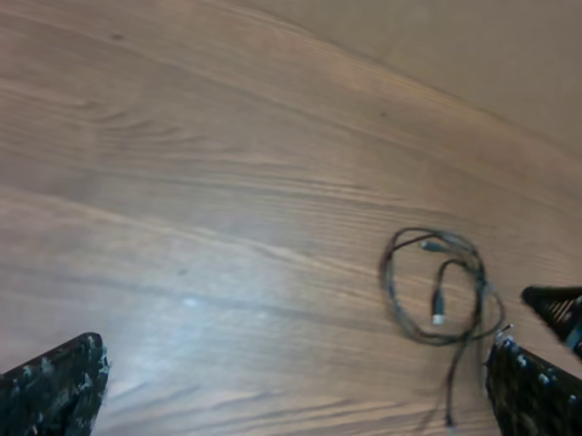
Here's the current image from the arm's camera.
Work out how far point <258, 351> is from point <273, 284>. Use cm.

7.7

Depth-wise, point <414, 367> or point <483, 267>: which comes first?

point <414, 367>

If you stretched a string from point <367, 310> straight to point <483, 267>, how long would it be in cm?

23.8

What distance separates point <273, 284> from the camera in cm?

45.8

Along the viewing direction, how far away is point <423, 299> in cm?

54.1

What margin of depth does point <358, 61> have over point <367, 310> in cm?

15.8

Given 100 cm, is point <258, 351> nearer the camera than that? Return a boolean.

True

